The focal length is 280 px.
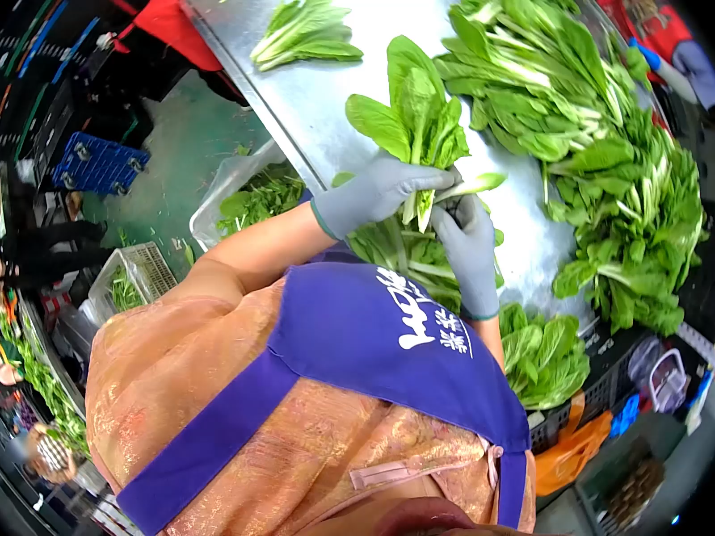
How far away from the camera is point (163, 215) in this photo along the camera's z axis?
4.420 ft

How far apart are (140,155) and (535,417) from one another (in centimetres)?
214.1

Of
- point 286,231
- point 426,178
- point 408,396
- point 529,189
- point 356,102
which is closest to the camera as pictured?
point 408,396

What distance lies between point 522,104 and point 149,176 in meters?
1.85

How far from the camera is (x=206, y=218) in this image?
3.260 feet

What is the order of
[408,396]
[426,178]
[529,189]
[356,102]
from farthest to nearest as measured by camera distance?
[529,189], [426,178], [356,102], [408,396]

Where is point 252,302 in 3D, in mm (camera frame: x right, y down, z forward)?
(-67, 22, 167)

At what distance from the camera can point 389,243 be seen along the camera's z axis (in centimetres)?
44.1

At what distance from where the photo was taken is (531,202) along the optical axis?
44.6 centimetres

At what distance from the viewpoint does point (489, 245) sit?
302 millimetres

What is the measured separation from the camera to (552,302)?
48.5 cm

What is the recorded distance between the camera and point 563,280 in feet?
1.52

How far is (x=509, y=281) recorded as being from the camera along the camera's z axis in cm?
48.1

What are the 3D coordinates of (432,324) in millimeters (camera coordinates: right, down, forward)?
(73, 54, 256)

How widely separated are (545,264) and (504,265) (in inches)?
4.11

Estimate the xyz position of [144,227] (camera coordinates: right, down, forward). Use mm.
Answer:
(-1366, -260, 1367)

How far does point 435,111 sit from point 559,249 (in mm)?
416

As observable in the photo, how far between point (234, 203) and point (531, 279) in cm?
106.3

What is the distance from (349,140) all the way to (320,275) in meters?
0.32

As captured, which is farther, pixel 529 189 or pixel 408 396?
pixel 529 189

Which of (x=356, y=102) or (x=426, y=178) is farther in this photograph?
(x=426, y=178)

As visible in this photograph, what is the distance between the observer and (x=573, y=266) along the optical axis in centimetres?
44.9
